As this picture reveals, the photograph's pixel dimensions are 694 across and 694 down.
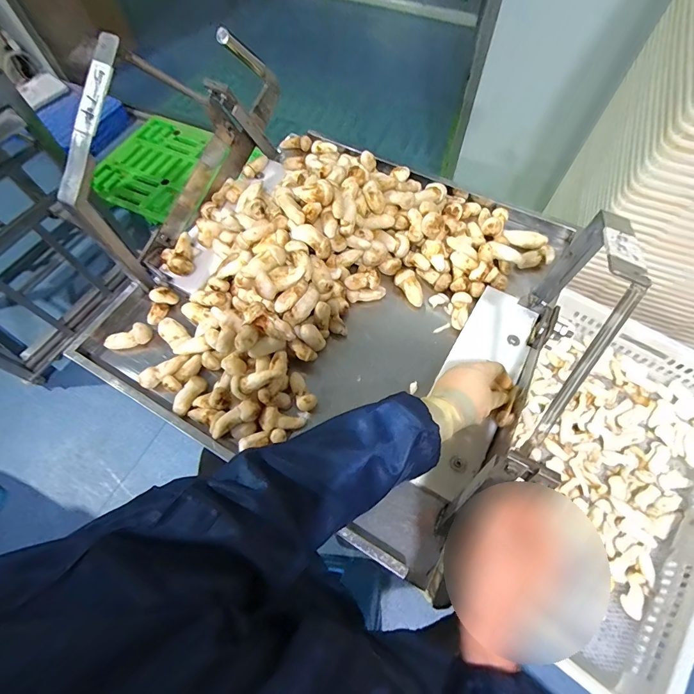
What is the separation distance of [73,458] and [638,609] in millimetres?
1522

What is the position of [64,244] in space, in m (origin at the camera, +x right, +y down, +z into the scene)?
(-1.246, -0.454, 1.666)

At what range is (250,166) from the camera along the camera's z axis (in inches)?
26.81

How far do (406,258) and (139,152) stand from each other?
152.5 centimetres

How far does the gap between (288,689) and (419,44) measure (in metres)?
2.51

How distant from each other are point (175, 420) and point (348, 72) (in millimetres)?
2032

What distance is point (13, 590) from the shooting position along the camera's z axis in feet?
0.60

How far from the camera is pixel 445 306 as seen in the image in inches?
23.34

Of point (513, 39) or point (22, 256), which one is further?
point (22, 256)

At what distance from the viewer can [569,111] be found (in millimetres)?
1076

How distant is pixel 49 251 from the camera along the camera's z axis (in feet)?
5.48

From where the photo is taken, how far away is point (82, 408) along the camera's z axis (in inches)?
53.44

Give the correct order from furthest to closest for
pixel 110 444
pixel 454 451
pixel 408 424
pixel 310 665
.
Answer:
1. pixel 110 444
2. pixel 454 451
3. pixel 408 424
4. pixel 310 665

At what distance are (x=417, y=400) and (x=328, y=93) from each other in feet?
6.24

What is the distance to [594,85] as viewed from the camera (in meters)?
1.00

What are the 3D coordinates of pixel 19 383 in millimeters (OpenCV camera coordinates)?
(-1194, 134, 1375)

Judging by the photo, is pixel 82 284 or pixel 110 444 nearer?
pixel 110 444

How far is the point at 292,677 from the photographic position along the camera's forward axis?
0.21 m

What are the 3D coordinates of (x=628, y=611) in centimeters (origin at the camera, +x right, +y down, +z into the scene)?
(44.7, 41.9, 59.9)

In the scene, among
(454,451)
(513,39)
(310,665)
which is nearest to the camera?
(310,665)

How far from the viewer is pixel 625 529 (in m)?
0.65

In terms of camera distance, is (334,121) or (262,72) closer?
(262,72)

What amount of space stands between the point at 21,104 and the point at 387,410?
3.665 ft
